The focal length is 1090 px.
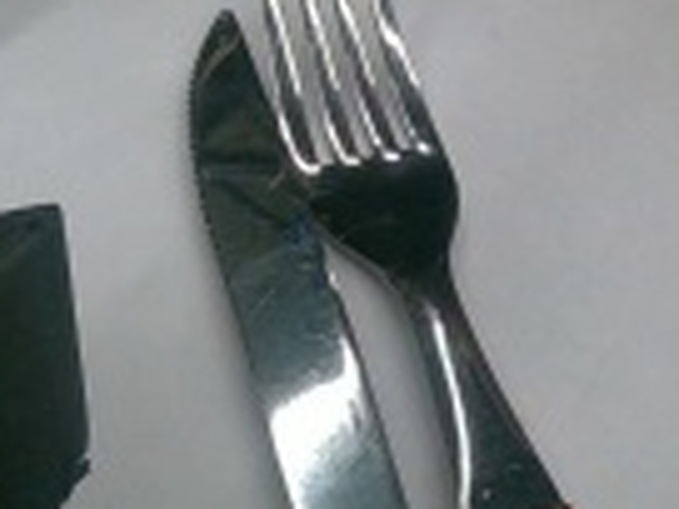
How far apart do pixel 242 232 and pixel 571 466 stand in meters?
0.058

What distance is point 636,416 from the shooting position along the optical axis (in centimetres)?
15.0

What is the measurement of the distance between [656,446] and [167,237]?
78 millimetres

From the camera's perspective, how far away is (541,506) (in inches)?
5.35

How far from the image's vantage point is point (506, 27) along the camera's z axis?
0.643ft

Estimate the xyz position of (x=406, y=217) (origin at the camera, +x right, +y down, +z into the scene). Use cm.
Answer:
(1.1, -0.6, 16.6)

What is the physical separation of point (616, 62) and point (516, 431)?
3.13 inches

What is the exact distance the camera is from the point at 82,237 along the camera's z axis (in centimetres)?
16.9

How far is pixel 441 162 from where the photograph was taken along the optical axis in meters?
0.173

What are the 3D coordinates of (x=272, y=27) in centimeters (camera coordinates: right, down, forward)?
(-1.1, -4.0, 19.1)

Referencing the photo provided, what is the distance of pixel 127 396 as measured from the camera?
15.3 cm

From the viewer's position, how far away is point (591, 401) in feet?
0.496

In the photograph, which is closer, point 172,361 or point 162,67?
point 172,361

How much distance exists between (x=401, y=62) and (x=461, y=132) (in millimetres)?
18

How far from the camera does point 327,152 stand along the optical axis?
0.572ft

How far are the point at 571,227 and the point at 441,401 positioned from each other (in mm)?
39

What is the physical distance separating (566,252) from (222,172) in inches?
2.14

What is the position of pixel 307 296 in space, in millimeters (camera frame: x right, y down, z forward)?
(-4, 6, 156)

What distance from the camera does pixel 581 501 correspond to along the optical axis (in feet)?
0.467
